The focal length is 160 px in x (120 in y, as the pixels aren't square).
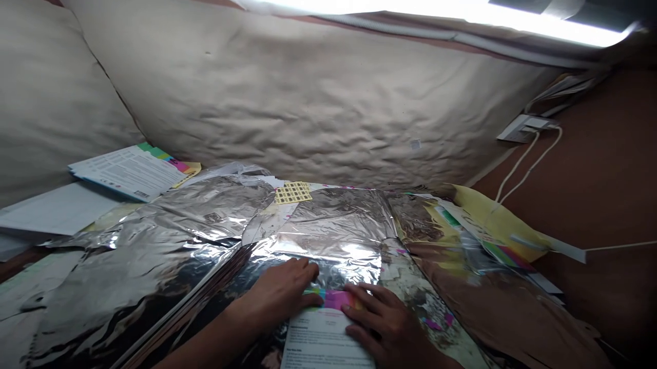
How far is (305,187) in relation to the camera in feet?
2.056

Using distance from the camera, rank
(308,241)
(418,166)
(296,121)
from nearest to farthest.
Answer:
(308,241) < (296,121) < (418,166)

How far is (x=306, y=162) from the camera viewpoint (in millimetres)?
577

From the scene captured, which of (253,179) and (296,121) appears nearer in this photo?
(296,121)

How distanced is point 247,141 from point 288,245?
437 millimetres

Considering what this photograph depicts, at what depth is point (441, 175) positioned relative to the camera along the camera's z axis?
626 millimetres

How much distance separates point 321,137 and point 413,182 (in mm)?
444

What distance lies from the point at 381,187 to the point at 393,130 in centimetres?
30.4

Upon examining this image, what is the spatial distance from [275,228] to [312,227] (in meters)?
0.102

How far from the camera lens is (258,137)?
509 millimetres

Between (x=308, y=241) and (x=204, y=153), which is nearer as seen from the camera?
(x=308, y=241)

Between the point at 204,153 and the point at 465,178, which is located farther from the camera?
the point at 465,178

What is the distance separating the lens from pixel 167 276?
30.9cm

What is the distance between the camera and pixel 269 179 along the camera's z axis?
0.617 m

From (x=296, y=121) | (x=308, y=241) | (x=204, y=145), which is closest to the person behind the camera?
(x=308, y=241)

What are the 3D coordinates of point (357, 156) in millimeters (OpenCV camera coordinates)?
(125, -127, 550)

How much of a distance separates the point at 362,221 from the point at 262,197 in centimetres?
33.9

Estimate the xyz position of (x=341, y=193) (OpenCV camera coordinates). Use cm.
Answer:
(7.8, 4.8, 62.7)

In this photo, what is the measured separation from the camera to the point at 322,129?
19.07 inches

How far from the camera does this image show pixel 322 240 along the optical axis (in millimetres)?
420

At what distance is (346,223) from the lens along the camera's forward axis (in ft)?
1.606

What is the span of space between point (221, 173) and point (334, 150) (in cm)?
41.9

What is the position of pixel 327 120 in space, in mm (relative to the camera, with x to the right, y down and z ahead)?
(18, -243, 463)
